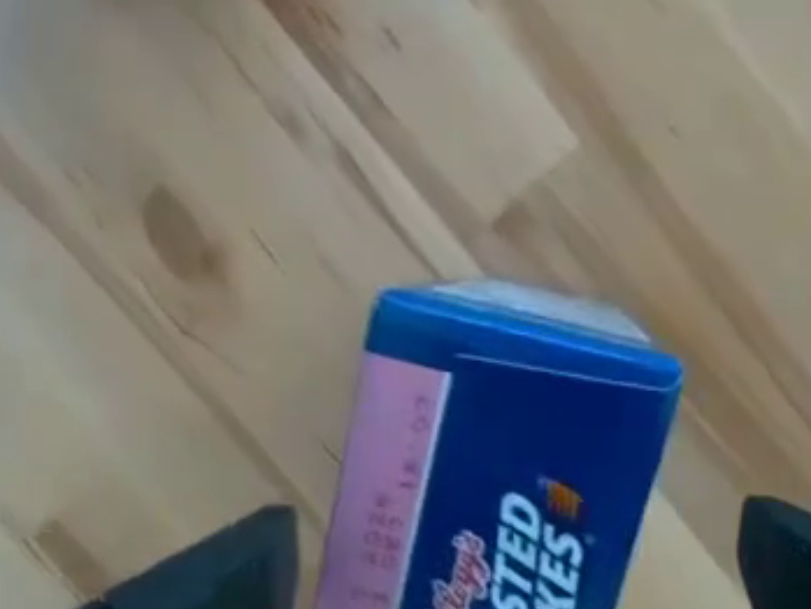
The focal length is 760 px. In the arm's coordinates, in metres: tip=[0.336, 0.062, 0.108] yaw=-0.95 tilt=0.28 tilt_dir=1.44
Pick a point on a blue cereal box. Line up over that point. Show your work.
Blue cereal box: at (519, 387)
Going straight down, the gripper lands at: (521, 527)
Offset right in the image ~ 0.000 m
Offset up in the image ~ 0.021 m
Image right, in the arm's axes = (cos(yaw), sin(yaw)) = (cos(-0.95), sin(-0.95)) = (0.582, -0.813)
Image up, in the arm's axes = (-sin(yaw), cos(yaw)) = (0.813, 0.582)
Move = offset right * image right + offset up * image up = 0.000 * (0.582, -0.813) + 0.021 * (0.813, 0.582) = (0.017, 0.012) m
New position = tip + move = (0.336, 0.062) + (0.017, 0.012) = (0.353, 0.074) m
Distance to move = sqrt(0.017**2 + 0.012**2) = 0.021 m
Lined up before moving (within 0.02 m)? 0.021 >= 0.02, so no
